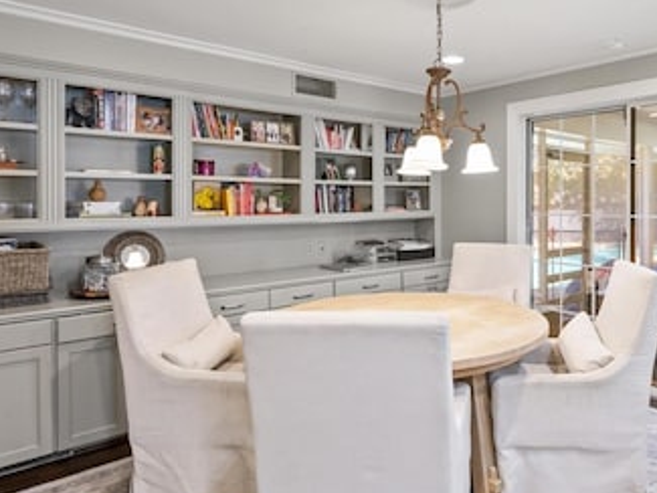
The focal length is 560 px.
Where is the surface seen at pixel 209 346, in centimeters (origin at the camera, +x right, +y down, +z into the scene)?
(-49, 43, 266)

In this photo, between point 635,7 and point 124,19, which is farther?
point 124,19

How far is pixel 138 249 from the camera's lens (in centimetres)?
359

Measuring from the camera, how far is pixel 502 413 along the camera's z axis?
7.15ft

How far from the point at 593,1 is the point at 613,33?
572 mm

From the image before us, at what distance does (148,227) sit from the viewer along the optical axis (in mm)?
3579

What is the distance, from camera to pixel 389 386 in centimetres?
152

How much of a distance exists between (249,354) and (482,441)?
3.65 ft

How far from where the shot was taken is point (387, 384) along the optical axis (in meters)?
1.52

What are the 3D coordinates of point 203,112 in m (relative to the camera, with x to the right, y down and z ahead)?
(-0.77, -0.87, 3.74)

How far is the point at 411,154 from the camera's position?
7.72 ft

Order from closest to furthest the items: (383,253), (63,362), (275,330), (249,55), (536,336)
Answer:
(275,330) → (536,336) → (63,362) → (249,55) → (383,253)

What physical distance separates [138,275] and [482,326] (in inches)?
59.5

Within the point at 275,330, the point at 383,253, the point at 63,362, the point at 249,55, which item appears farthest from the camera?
the point at 383,253

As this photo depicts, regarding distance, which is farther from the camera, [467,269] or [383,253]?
[383,253]

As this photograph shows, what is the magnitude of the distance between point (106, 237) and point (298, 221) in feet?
3.85

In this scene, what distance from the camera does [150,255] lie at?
3613 millimetres

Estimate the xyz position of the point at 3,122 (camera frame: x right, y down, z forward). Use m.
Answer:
(-1.61, -0.65, 3.19)

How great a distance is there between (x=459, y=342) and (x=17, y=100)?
2.69 meters

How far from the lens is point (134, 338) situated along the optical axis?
2457mm

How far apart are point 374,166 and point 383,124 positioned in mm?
361

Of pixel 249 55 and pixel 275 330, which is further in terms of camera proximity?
pixel 249 55

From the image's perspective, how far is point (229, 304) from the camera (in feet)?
11.8
